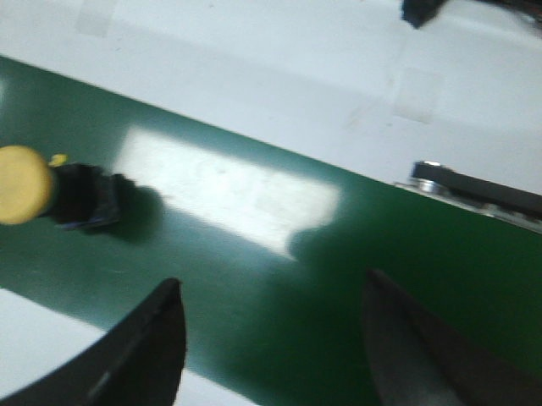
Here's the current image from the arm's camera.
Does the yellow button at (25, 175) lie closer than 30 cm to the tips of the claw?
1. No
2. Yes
2
